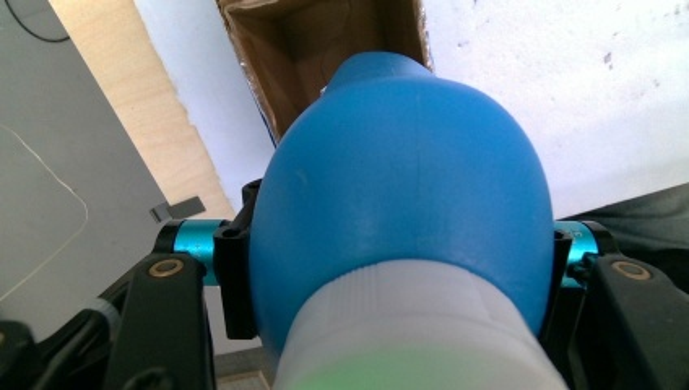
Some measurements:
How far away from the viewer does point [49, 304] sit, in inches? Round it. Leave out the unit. 55
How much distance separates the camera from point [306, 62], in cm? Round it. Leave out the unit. 34
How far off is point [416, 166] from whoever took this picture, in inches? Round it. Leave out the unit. 3
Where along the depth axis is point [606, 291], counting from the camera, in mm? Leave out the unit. 67
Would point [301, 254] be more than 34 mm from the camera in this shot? yes
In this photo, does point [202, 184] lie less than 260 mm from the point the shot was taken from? no
